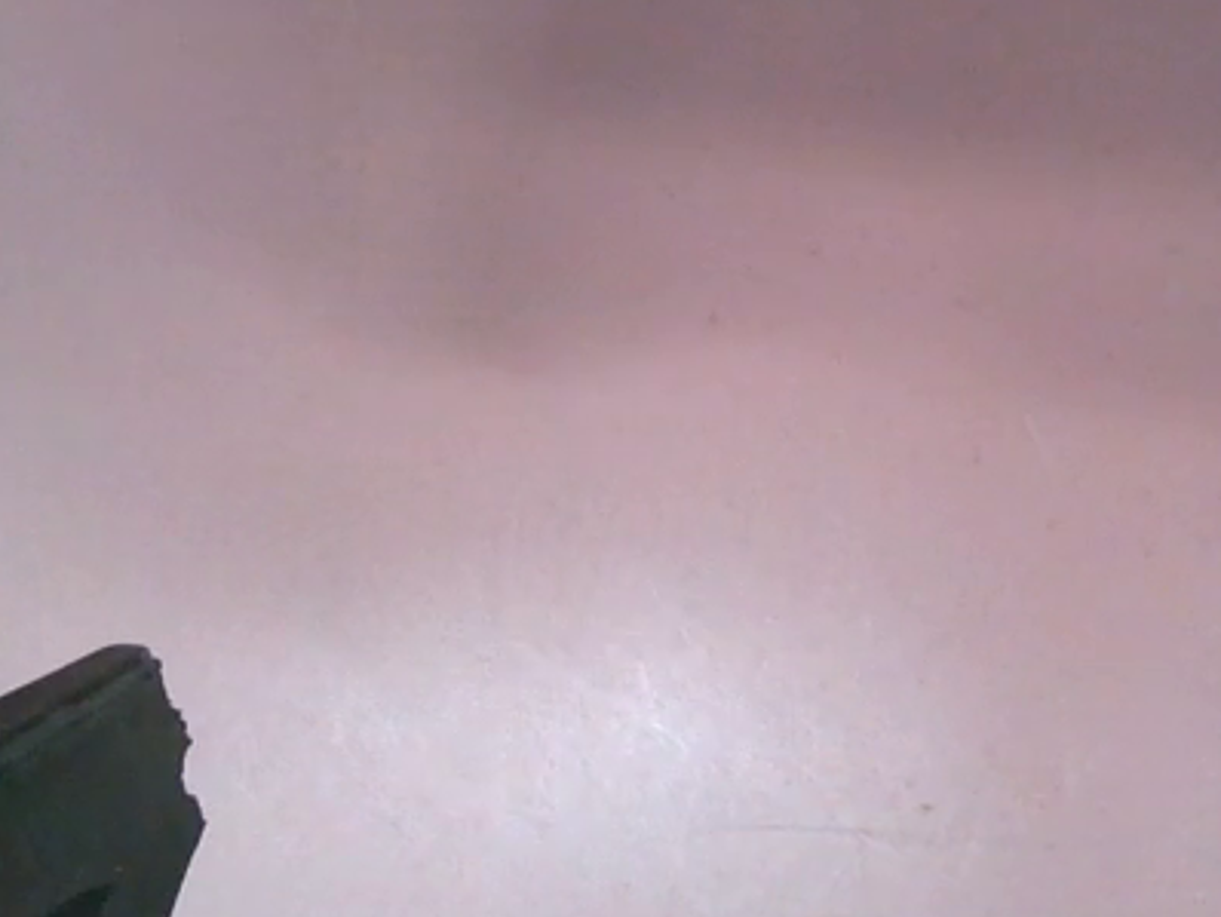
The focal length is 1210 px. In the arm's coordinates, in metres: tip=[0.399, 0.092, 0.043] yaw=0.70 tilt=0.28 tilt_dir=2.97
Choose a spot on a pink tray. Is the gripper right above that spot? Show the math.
Pink tray: pixel (768, 317)
Going straight down, the gripper lands at: (822, 579)
Gap right in the picture ≈ -0.005 m
Gap up in the picture ≈ 0.028 m
Picture right, in the arm's axes = (cos(yaw), sin(yaw)) = (cos(0.70), sin(0.70)) = (0.765, 0.644)
Picture up, in the arm's axes = (-sin(yaw), cos(yaw)) = (-0.644, 0.765)
Move = gap right · picture right + gap up · picture up = -0.005 · (0.765, 0.644) + 0.028 · (-0.644, 0.765) = (-0.022, 0.018) m
Target = tip + move = (0.399, 0.092) + (-0.022, 0.018) = (0.377, 0.110) m
Distance to move = √((-0.022)² + 0.018²) = 0.028 m
Lined up (within 0.02 m)? 0.028 ≥ 0.02, so no
